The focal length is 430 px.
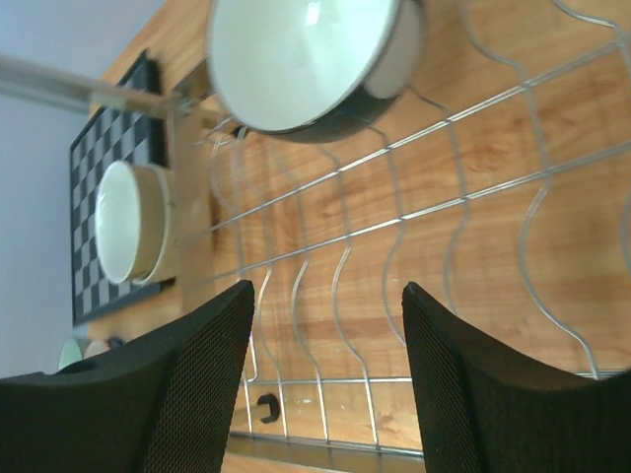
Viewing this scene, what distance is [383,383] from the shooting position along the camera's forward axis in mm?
282

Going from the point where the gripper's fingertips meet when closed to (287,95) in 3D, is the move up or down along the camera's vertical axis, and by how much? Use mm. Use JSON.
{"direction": "up", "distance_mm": 90}

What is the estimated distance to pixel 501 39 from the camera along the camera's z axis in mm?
236

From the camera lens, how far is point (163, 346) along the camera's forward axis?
0.09m

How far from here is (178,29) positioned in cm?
53.8

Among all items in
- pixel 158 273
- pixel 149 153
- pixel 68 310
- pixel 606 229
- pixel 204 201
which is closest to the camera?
pixel 606 229

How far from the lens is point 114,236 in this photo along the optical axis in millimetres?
447

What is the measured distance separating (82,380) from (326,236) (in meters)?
0.27

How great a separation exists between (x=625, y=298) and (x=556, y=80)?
11.6 centimetres

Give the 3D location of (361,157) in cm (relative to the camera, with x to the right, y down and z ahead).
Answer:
(3.4, -5.8, 30.8)

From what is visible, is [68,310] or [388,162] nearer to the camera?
[388,162]

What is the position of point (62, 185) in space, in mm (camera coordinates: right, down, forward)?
(-437, -88, 761)

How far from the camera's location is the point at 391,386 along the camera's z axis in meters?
0.28

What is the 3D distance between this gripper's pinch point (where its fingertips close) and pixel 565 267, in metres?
0.13

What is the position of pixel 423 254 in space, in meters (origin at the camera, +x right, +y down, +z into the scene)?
(0.069, 0.012, 0.265)

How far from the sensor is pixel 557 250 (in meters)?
0.21

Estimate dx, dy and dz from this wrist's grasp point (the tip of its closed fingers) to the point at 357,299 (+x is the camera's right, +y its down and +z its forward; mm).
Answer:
(26, 26, 154)

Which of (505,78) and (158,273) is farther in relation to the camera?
(158,273)

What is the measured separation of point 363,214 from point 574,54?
0.16m

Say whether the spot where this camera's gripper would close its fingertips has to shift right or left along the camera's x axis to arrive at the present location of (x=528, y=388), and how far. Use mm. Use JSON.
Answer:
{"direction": "right", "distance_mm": 20}

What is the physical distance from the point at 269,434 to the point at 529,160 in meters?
0.30

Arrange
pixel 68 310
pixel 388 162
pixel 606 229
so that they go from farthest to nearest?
1. pixel 68 310
2. pixel 388 162
3. pixel 606 229

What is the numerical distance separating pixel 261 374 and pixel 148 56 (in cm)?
46.6

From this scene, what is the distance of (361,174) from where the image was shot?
30.7 centimetres

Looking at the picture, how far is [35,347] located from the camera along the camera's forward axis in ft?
2.27

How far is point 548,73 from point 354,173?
0.14 metres

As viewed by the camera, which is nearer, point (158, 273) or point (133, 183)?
point (133, 183)
